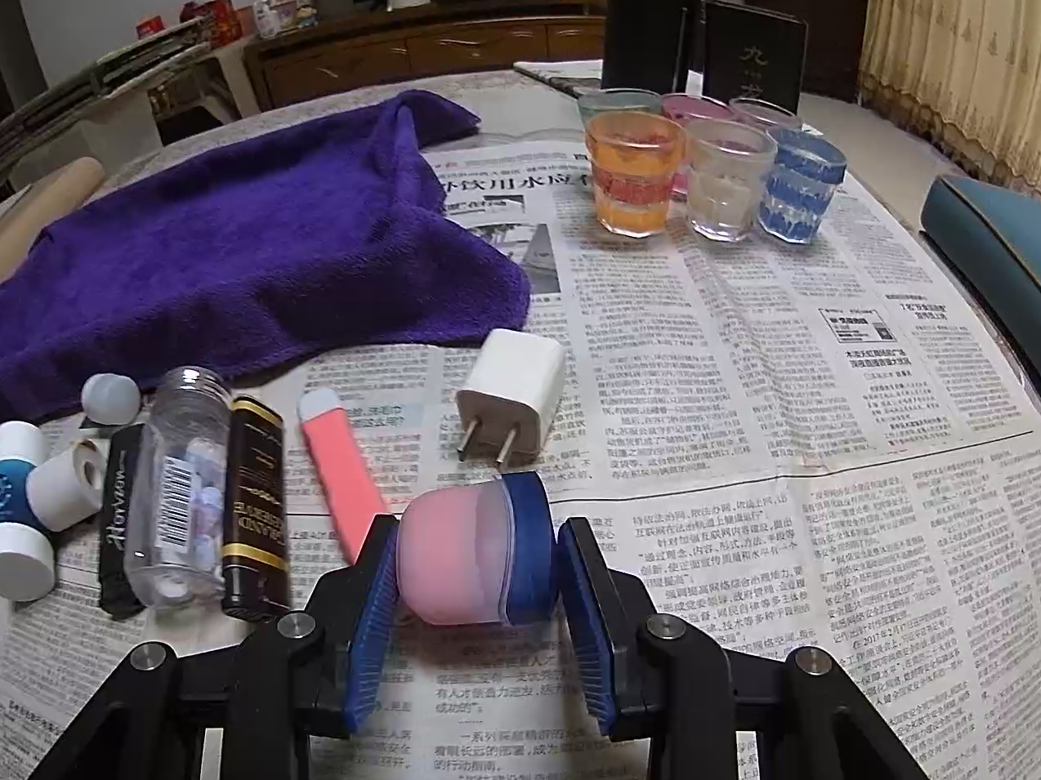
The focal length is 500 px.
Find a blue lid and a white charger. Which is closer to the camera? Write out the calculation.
Blue lid: at (532, 592), depth: about 9.8 cm
White charger: at (509, 396), depth: about 14.1 cm
Compare the depths: 9.8 < 14.1
Closer: blue lid
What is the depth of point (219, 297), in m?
0.17
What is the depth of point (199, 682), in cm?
6.0
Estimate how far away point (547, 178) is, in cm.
27.4
